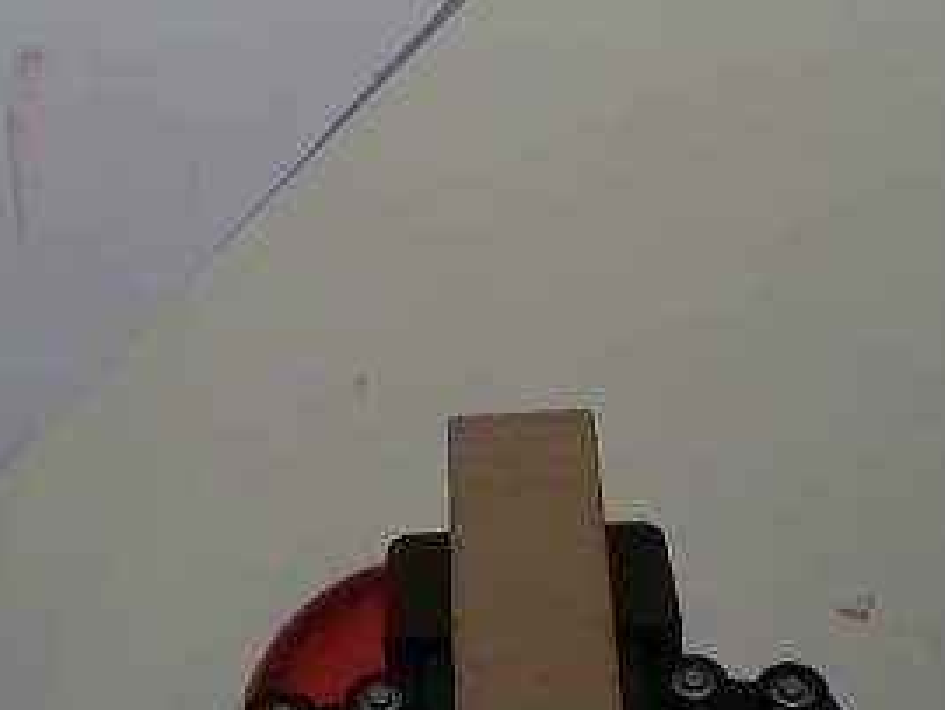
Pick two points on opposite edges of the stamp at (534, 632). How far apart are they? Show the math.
Actual span ≈ 1.8 cm
Edges: (448, 637), (616, 628)
Span in pixels = √((616 - 448)² + (637 - 628)²) = 168 px
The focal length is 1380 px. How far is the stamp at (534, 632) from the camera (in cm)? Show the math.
Distance = focal length · actual span / span in pixels = 1380 · 1.8 / 168 = 14.8 cm
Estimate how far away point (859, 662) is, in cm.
25.0
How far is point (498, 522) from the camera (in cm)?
15.5
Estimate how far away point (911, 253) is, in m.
0.310
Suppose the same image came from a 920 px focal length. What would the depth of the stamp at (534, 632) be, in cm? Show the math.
Distance = focal length · actual span / span in pixels = 920 · 1.8 / 168 = 9.9 cm
